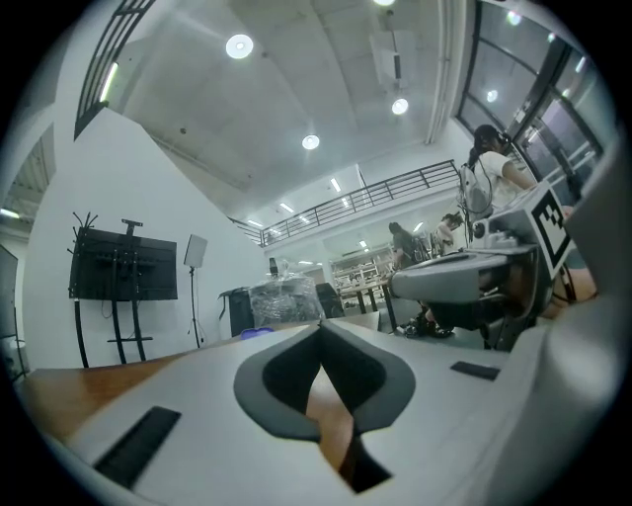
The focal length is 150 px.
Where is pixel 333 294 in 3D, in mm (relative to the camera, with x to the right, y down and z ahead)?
(221, 648, 2207)

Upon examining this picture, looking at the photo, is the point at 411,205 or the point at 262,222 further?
the point at 262,222

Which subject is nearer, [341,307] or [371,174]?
[341,307]

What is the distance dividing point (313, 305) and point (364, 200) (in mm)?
4341

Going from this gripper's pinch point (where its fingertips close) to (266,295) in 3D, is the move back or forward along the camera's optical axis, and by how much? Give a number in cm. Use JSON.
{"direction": "forward", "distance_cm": 120.0}

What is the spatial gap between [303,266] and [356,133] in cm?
537.6

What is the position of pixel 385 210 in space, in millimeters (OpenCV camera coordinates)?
(1972, -1190, 4117)

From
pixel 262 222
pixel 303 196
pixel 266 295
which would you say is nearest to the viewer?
pixel 266 295

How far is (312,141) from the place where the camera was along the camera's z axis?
3.617m

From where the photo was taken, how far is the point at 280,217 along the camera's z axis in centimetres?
771.5

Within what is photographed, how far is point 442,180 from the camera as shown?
3.776 m

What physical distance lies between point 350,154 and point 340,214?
239.3 cm

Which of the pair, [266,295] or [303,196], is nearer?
[266,295]

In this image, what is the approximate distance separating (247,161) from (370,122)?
4396 mm

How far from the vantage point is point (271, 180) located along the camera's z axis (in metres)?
5.488

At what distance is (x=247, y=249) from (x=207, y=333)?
1916 mm

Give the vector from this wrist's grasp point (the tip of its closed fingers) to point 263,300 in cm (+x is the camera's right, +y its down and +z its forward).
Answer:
(-51.6, 40.2, 117.7)

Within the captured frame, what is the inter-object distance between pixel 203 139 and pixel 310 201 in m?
4.956

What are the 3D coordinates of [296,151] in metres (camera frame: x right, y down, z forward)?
(-0.760, -3.457, 4.601)

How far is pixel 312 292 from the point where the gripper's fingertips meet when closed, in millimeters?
1541

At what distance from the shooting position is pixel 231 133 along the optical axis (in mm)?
3491

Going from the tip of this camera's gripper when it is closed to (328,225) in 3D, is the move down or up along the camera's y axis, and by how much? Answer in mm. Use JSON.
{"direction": "up", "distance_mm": 831}

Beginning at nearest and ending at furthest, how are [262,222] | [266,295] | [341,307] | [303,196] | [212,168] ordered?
[266,295] → [341,307] → [212,168] → [303,196] → [262,222]

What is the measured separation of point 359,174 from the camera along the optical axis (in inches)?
208.05

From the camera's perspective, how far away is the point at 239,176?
4.999 meters

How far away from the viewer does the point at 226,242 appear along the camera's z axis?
2.554 m

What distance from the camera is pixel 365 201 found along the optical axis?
4794mm
